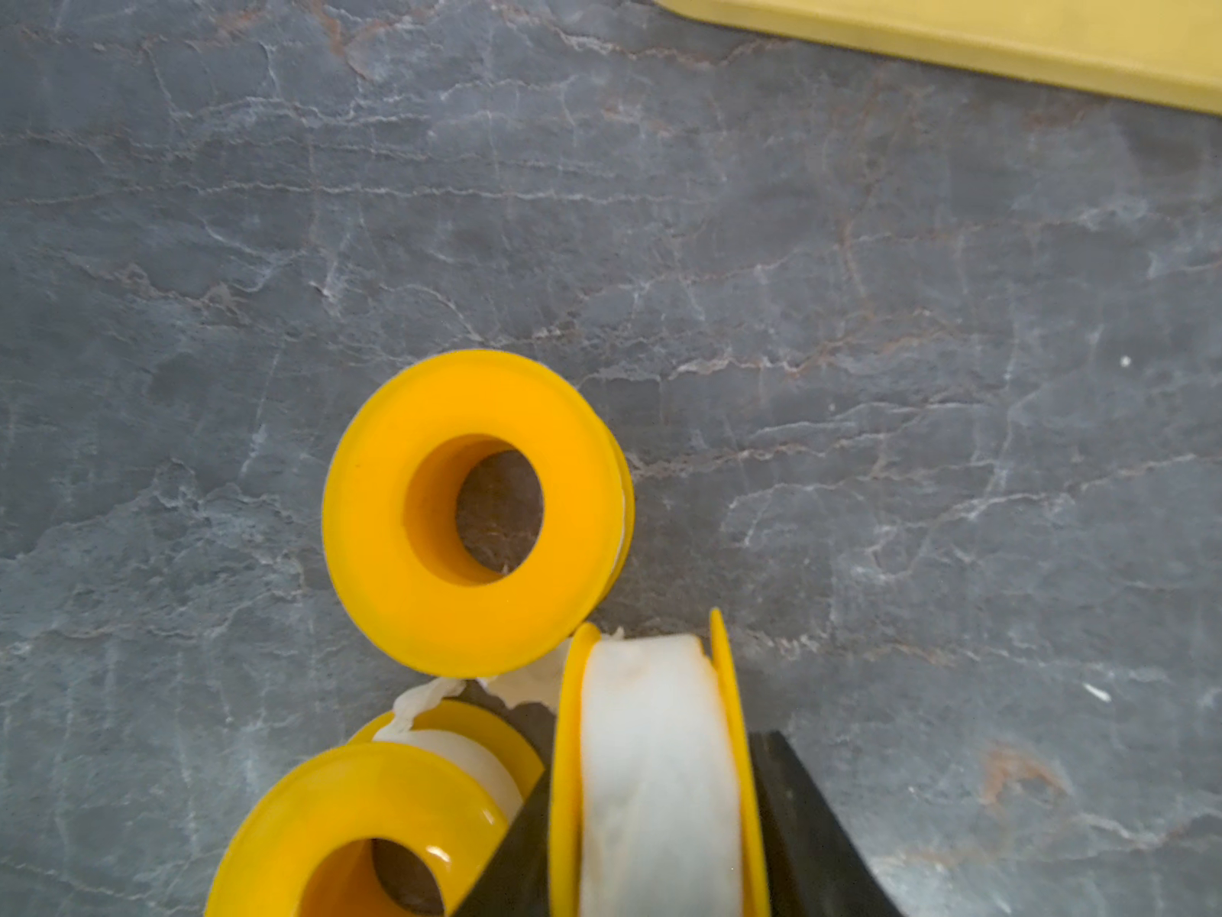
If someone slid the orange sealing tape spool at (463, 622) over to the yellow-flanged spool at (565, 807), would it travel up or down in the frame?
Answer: down
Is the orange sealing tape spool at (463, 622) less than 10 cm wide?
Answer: yes
